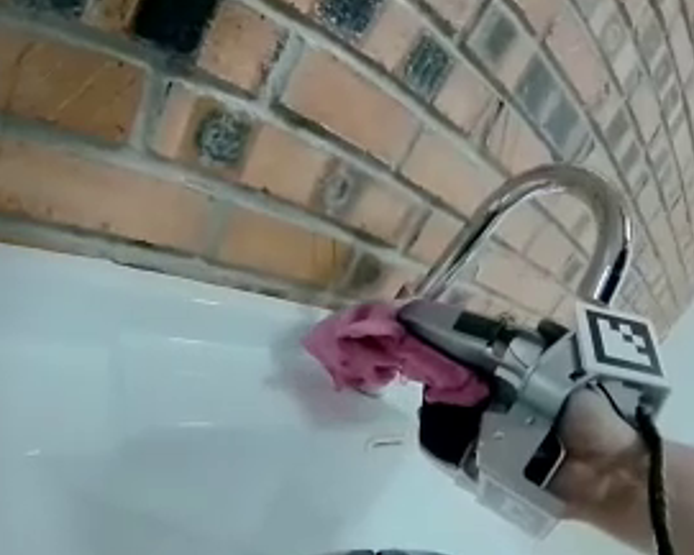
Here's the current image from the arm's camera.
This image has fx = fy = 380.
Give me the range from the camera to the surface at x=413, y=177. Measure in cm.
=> 35.0 centimeters
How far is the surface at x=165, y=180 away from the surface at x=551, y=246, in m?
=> 0.477 meters
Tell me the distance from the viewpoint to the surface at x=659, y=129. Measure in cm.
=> 48.1 centimeters
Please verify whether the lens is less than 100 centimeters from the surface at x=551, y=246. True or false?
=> true
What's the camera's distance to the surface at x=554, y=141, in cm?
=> 40.3 centimeters
